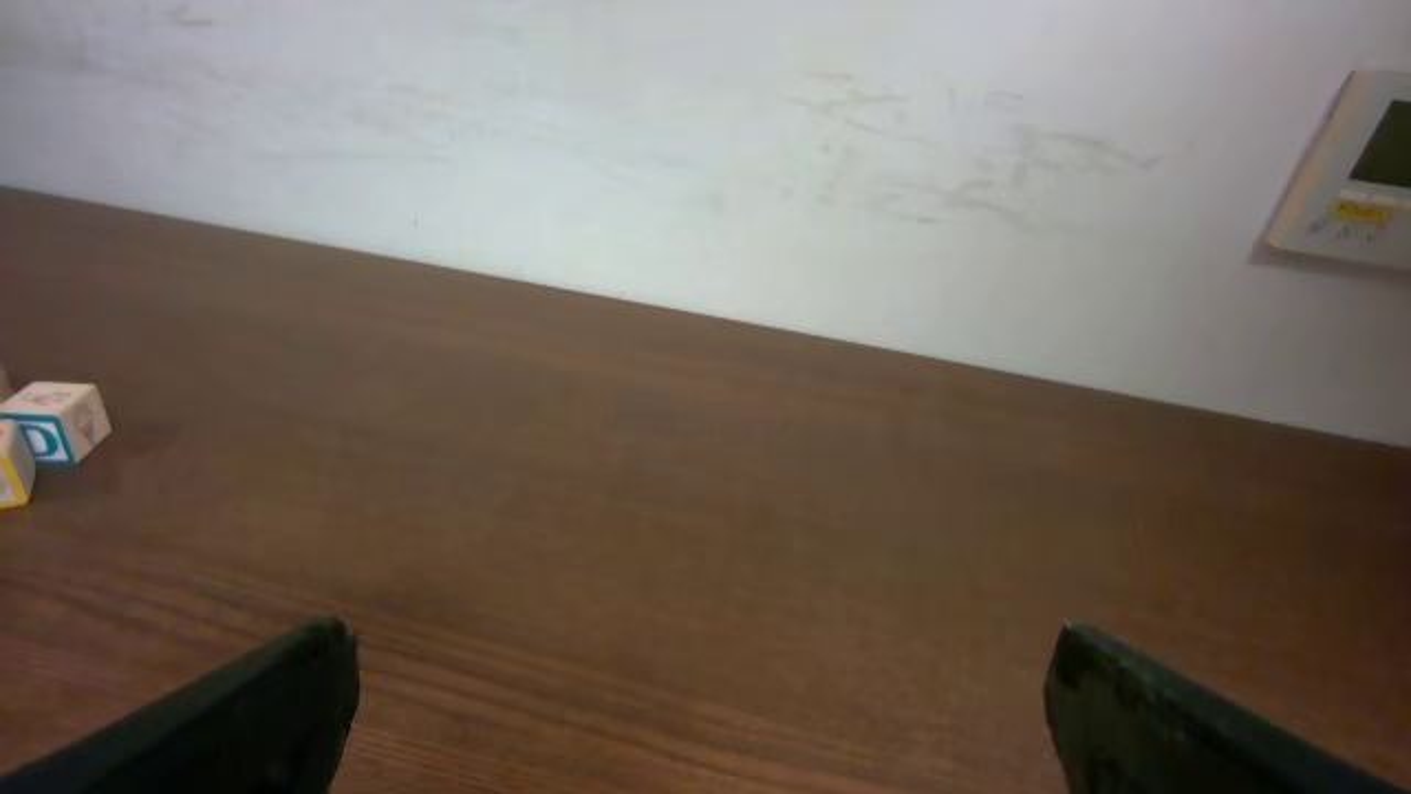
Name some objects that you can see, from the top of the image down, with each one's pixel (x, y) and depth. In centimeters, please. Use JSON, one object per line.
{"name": "white wall control panel", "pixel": [1350, 197], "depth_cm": 50.7}
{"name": "wooden alphabet block", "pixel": [60, 422], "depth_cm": 34.7}

